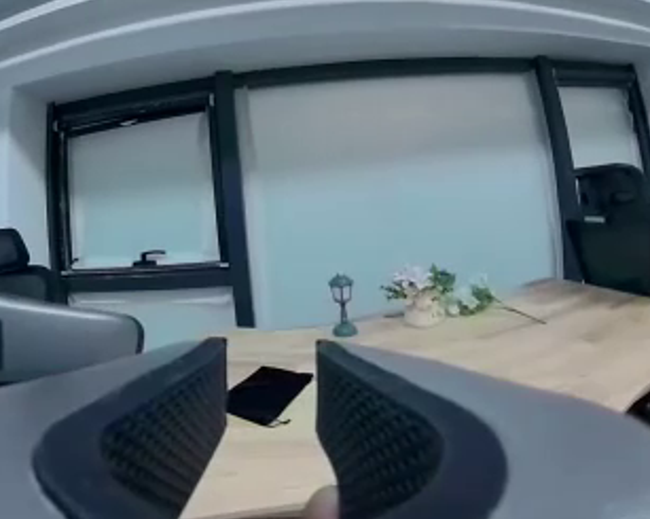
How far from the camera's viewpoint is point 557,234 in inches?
62.26

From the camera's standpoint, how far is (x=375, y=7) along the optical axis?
99.5 centimetres

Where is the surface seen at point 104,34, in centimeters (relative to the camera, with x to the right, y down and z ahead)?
(-85.3, -86.2, 85.5)

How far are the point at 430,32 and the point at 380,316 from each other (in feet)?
3.664

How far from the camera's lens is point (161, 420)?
0.258 feet

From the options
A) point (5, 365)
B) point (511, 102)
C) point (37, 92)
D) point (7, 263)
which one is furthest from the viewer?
point (511, 102)

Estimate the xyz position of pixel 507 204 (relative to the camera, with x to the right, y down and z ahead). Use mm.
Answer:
(927, -242, 1544)

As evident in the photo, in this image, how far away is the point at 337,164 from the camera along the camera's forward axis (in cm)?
140.2

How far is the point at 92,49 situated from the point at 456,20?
1495mm

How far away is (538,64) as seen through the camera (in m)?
1.388

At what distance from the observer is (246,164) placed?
1.346 m

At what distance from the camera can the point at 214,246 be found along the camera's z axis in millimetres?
1365

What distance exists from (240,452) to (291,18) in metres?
1.289

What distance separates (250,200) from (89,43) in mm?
970

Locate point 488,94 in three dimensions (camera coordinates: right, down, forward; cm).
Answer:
(88.0, -80.3, 146.3)

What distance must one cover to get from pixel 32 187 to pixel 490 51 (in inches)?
90.13

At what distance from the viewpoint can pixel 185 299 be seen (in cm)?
135.2

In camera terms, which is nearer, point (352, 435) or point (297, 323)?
point (352, 435)

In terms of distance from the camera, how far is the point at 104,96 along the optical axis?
1.133 meters

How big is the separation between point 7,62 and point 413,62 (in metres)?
1.930

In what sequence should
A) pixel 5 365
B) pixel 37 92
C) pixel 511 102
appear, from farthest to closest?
pixel 511 102
pixel 37 92
pixel 5 365

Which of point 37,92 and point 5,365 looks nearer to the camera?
point 5,365

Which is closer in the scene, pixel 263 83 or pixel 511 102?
pixel 263 83
